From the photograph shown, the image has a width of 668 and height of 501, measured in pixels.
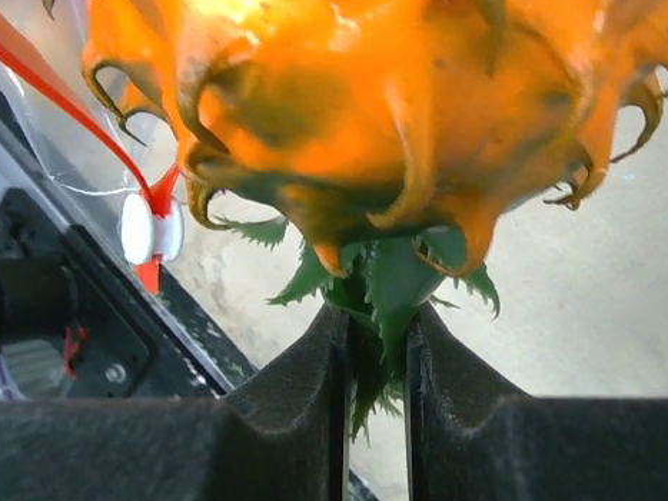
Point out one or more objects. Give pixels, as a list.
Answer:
- white zipper slider (149, 231)

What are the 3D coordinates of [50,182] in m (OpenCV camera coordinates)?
(-0.230, -0.056, 0.475)

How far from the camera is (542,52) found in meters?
0.07

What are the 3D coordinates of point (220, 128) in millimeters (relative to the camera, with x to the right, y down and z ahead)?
(-15, -17, 79)

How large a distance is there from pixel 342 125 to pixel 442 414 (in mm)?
39

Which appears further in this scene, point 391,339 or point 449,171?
point 391,339

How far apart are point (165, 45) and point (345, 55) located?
0.03 m

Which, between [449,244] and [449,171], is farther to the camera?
[449,244]

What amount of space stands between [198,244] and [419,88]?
349mm

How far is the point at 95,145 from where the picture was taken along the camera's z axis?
446 millimetres

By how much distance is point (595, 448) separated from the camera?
0.03 meters

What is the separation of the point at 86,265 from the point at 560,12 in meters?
0.44

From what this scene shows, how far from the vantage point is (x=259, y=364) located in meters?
0.38

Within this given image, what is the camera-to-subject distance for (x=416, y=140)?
7.1cm

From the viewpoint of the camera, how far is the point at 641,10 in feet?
0.24

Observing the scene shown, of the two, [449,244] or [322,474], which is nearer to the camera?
[322,474]

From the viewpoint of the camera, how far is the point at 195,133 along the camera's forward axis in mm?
79

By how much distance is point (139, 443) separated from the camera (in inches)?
1.36
